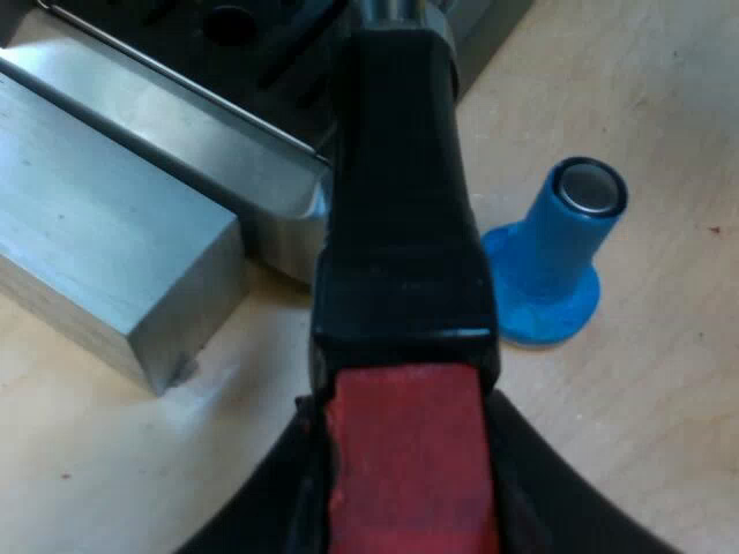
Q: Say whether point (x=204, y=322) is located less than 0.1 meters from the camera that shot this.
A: no
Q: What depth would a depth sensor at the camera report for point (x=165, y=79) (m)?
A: 0.237 meters
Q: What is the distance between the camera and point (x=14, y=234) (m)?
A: 0.207 meters
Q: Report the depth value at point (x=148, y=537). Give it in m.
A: 0.219 meters
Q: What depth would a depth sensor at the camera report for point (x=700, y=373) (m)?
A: 0.264 meters
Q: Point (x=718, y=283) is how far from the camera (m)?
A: 0.285 meters
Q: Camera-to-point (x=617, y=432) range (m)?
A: 0.250 meters
